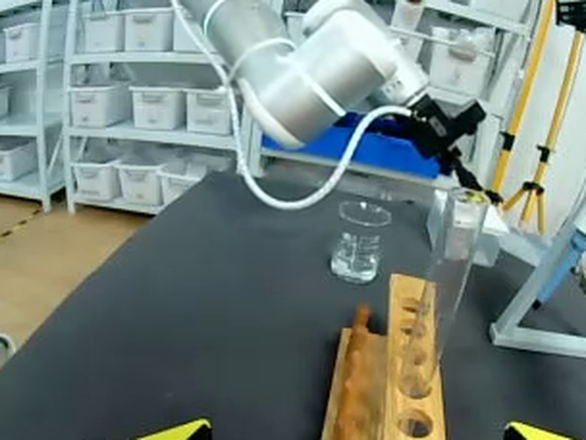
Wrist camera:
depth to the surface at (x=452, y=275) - 18.9 cm
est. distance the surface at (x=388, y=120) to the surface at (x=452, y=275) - 214.5 cm
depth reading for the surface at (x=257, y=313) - 41.5 cm
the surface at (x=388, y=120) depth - 220.2 cm
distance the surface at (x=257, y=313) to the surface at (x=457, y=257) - 27.0 cm
